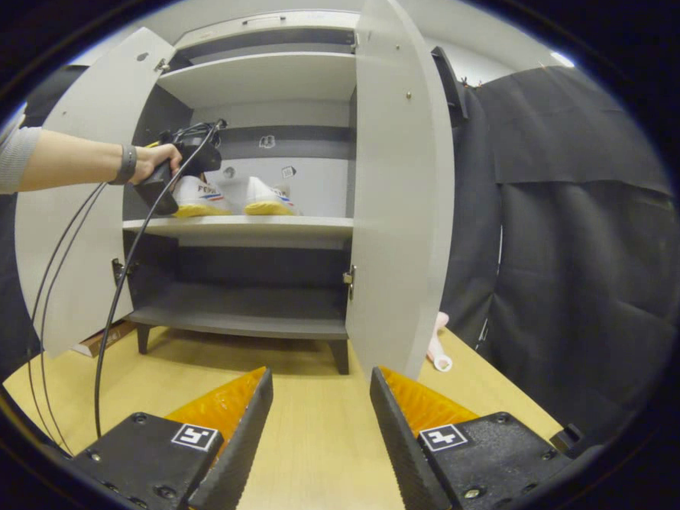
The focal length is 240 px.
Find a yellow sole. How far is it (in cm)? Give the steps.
Position in the image: (260, 208)
Endpoints: (244, 208), (288, 208)
Apparent size = 288 - 244 = 44 px
True size ~ 7.2 cm
Distance = focal length * true size / apparent size = 240 * 7.2 / 44 = 39.3 cm
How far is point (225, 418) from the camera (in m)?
0.086
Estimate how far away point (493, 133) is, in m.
0.702
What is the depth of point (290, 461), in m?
0.241
